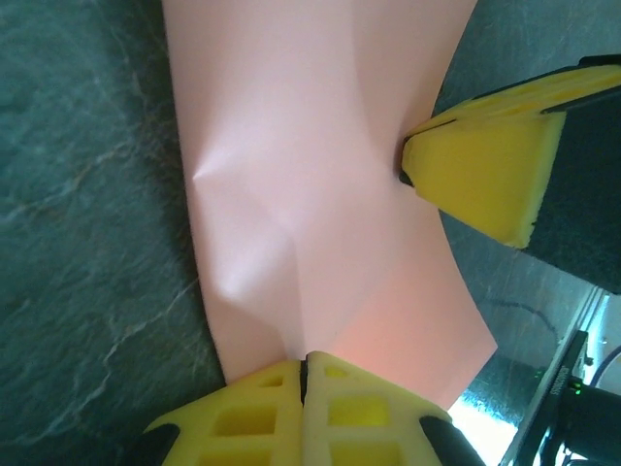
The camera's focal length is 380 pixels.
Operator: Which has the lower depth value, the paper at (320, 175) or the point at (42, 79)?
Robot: point at (42, 79)
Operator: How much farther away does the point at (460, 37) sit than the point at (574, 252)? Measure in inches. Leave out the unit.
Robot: 1.6
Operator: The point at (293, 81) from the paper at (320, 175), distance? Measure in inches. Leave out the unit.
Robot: 0.9
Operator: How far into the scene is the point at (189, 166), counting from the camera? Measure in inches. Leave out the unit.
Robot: 2.7
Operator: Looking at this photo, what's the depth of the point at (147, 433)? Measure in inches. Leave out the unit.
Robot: 2.4
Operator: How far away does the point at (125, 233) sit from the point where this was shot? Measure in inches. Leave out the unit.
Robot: 2.4
